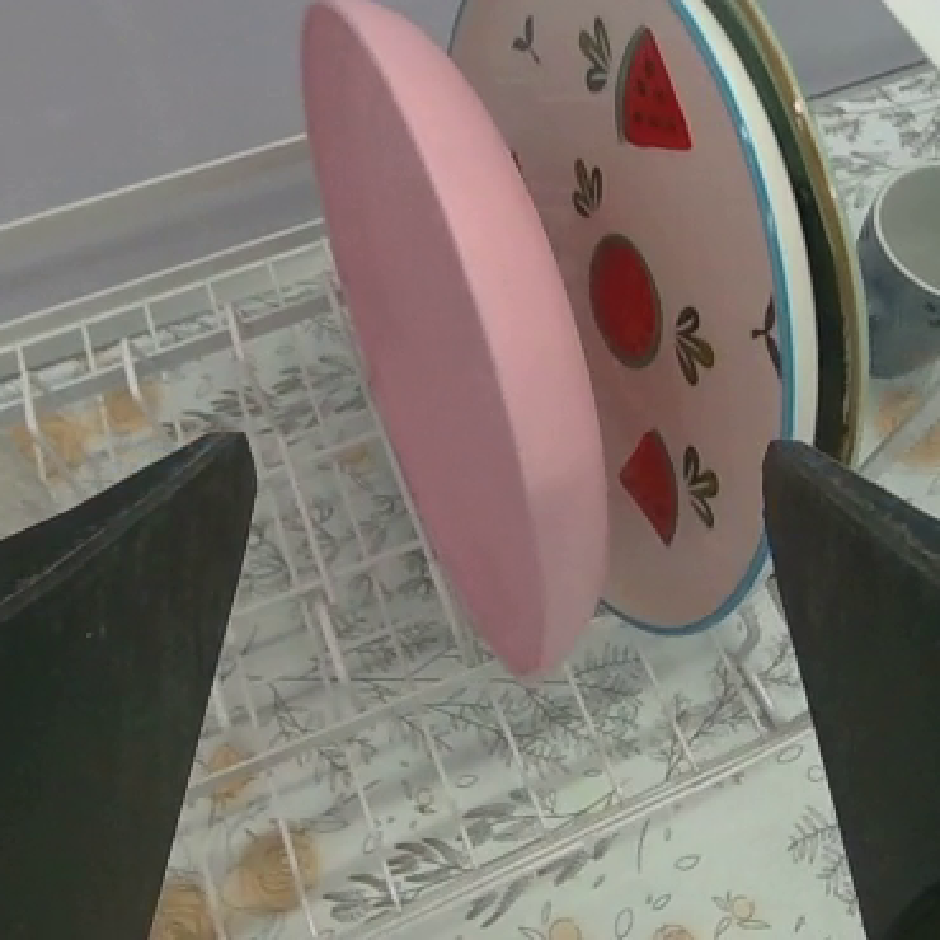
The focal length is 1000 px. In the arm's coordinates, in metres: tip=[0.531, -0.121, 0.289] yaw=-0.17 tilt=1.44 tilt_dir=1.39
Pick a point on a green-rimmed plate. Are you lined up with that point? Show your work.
Green-rimmed plate: at (842, 306)
Where the gripper would land if lowered straight down: (484, 761)
Offset right in the image ~ 0.070 m
Offset up in the image ~ 0.052 m
Image right, in the arm's axes = (cos(yaw), sin(yaw)) = (cos(-0.17), sin(-0.17)) = (0.986, -0.169)
Image up, in the arm's axes = (-sin(yaw), cos(yaw)) = (0.169, 0.986)
Move = offset right * image right + offset up * image up = 0.070 * (0.986, -0.169) + 0.052 * (0.169, 0.986) = (0.078, 0.039) m
Goal = tip + move = (0.531, -0.121) + (0.078, 0.039) = (0.609, -0.082) m
Distance to move = sqrt(0.078**2 + 0.039**2) = 0.087 m
Lined up (within 0.02 m)? 0.087 >= 0.02, so no
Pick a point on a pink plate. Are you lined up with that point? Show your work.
Pink plate: at (450, 280)
Where the gripper would land if lowered straight down: (484, 761)
Offset right in the image ~ -0.010 m
Offset up in the image ~ 0.055 m
Image right, in the arm's axes = (cos(yaw), sin(yaw)) = (cos(-0.17), sin(-0.17)) = (0.986, -0.169)
Image up, in the arm's axes = (-sin(yaw), cos(yaw)) = (0.169, 0.986)
Move = offset right * image right + offset up * image up = -0.010 * (0.986, -0.169) + 0.055 * (0.169, 0.986) = (-0.001, 0.056) m
Goal = tip + move = (0.531, -0.121) + (-0.001, 0.056) = (0.530, -0.065) m
Distance to move = sqrt((-0.001)**2 + 0.056**2) = 0.056 m
Lined up (within 0.02 m)? 0.056 >= 0.02, so no
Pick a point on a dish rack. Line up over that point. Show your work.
Dish rack: at (412, 786)
Where the gripper would land if lowered straight down: (484, 761)
Offset right in the image ~ -0.027 m
Offset up in the image ~ -0.009 m
Image right, in the arm's axes = (cos(yaw), sin(yaw)) = (cos(-0.17), sin(-0.17)) = (0.986, -0.169)
Image up, in the arm's axes = (-sin(yaw), cos(yaw)) = (0.169, 0.986)
Move = offset right * image right + offset up * image up = -0.027 * (0.986, -0.169) + (-0.009) * (0.169, 0.986) = (-0.028, -0.004) m
Goal = tip + move = (0.531, -0.121) + (-0.028, -0.004) = (0.503, -0.125) m
Distance to move = sqrt((-0.028)**2 + (-0.004)**2) = 0.028 m
Already lined up (within 0.02 m)? 0.028 >= 0.02, so no
